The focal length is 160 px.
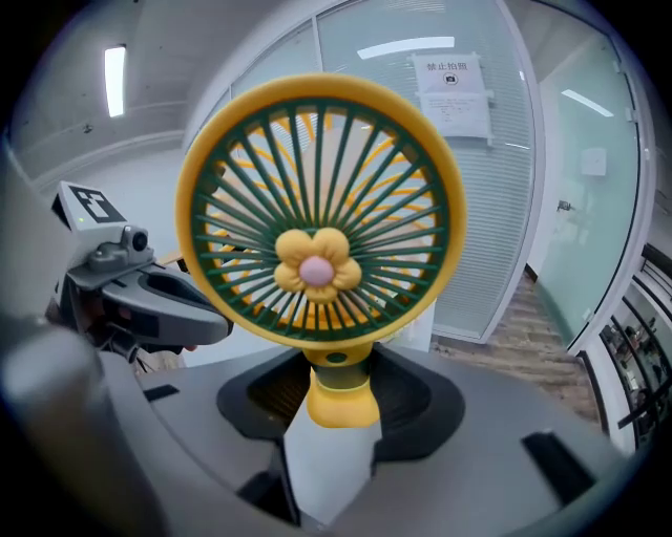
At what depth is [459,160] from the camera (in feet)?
1.814

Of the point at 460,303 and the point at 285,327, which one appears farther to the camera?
the point at 460,303

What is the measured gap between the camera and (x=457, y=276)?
2.692 feet

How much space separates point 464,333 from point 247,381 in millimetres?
1381

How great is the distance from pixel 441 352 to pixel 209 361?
1.270 m

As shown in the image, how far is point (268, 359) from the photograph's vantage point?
0.076 m

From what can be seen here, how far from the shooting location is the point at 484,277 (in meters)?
0.724

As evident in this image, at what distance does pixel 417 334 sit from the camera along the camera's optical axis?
288 mm

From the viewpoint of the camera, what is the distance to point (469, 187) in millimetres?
583

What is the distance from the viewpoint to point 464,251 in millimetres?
735

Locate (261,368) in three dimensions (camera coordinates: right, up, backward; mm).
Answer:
(-38, -49, -65)

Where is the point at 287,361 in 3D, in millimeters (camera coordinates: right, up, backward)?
(-30, -52, -78)

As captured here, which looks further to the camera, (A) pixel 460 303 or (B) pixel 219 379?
(A) pixel 460 303

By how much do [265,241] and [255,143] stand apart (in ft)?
5.344

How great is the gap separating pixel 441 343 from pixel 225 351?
1.292m

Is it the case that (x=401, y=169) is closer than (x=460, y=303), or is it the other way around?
(x=401, y=169)

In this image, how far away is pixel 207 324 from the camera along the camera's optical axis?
0.282 feet
